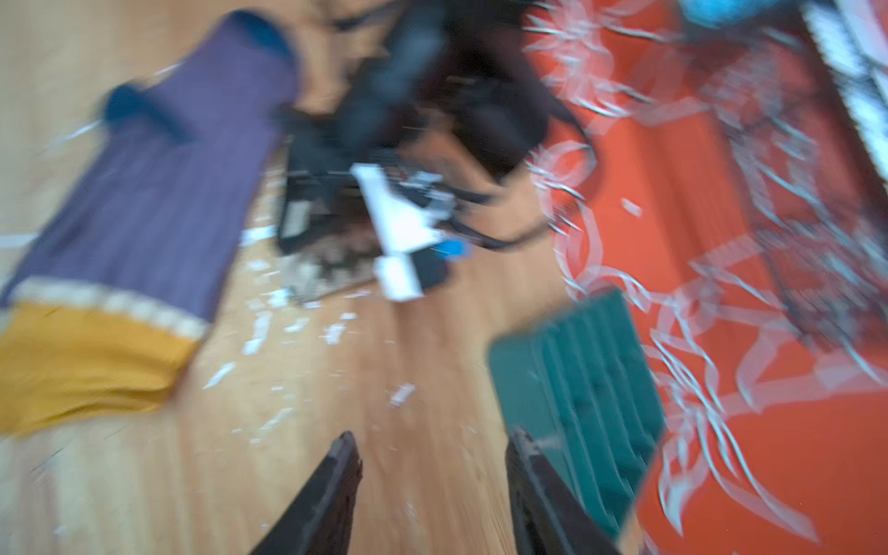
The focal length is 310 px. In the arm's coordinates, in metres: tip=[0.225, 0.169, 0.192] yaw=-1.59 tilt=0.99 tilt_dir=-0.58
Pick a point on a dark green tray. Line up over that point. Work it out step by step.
Dark green tray: at (576, 366)
Going straight down, the gripper lands at: (272, 408)
Gap right in the image ≈ 0.364 m
Gap up in the image ≈ 0.035 m
Image right, in the arm's axes = (cos(yaw), sin(yaw)) = (cos(-1.59), sin(-1.59)) = (-0.019, -1.000)
Image up, in the arm's axes = (-sin(yaw), cos(yaw)) = (1.000, -0.019)
Move = gap right × image right + gap up × image up = 0.364 × (-0.019, -1.000) + 0.035 × (1.000, -0.019) = (0.028, -0.365) m
Target = tip + move = (0.225, 0.169) + (0.028, -0.365) = (0.253, -0.196) m
Distance to move = √(0.028² + (-0.365)²) = 0.366 m
Lined up already (within 0.02 m)? 0.366 ≥ 0.02, so no
